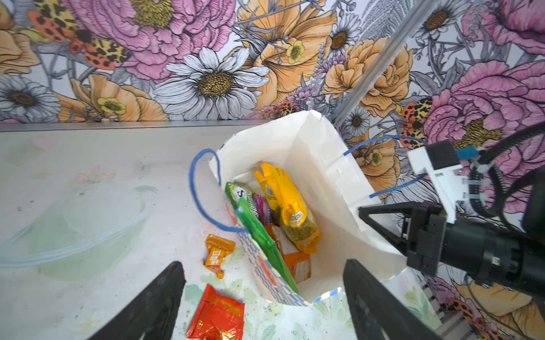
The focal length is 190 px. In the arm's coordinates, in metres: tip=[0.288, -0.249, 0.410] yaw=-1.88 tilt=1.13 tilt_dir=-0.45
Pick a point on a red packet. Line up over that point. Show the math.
Red packet: pixel (218, 320)
Where the gripper would land: (208, 307)
Error right in the picture ≈ 0.022 m
Error up in the picture ≈ -0.019 m
Picture right, in the arm's axes = (cos(yaw), sin(yaw)) = (cos(-1.88), sin(-1.88)) = (-0.304, -0.953)
Picture up, in the arm's axes = (-sin(yaw), cos(yaw)) = (0.953, -0.304)
Move = error right × picture right + error up × picture up = 0.022 × (-0.304, -0.953) + (-0.019) × (0.953, -0.304) = (-0.025, -0.015) m
New position = tip + move = (0.288, -0.249) + (-0.025, -0.015) = (0.263, -0.264) m
Distance to move = √((-0.025)² + (-0.015)²) = 0.029 m
Already lined up (within 0.02 m)? 0.029 ≥ 0.02, so no
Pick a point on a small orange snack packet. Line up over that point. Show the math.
Small orange snack packet: pixel (220, 247)
Where the gripper would land: (208, 307)
Error right in the picture ≈ 0.009 m
Error up in the picture ≈ 0.108 m
Picture right, in the arm's axes = (cos(yaw), sin(yaw)) = (cos(-1.88), sin(-1.88)) = (-0.304, -0.953)
Picture up, in the arm's axes = (-sin(yaw), cos(yaw)) = (0.953, -0.304)
Move = error right × picture right + error up × picture up = 0.009 × (-0.304, -0.953) + 0.108 × (0.953, -0.304) = (0.100, -0.041) m
New position = tip + move = (0.288, -0.249) + (0.100, -0.041) = (0.388, -0.290) m
Distance to move = √(0.100² + (-0.041)²) = 0.108 m
Already lined up (within 0.02 m)? 0.108 ≥ 0.02, so no
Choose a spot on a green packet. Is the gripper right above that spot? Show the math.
Green packet: pixel (250, 222)
Where the gripper would land: (208, 307)
Error right in the picture ≈ 0.044 m
Error up in the picture ≈ 0.112 m
Picture right, in the arm's axes = (cos(yaw), sin(yaw)) = (cos(-1.88), sin(-1.88)) = (-0.304, -0.953)
Picture up, in the arm's axes = (-sin(yaw), cos(yaw)) = (0.953, -0.304)
Move = error right × picture right + error up × picture up = 0.044 × (-0.304, -0.953) + 0.112 × (0.953, -0.304) = (0.093, -0.076) m
New position = tip + move = (0.288, -0.249) + (0.093, -0.076) = (0.381, -0.325) m
Distance to move = √(0.093² + (-0.076)²) = 0.120 m
Lined up (within 0.02 m)? 0.120 ≥ 0.02, so no
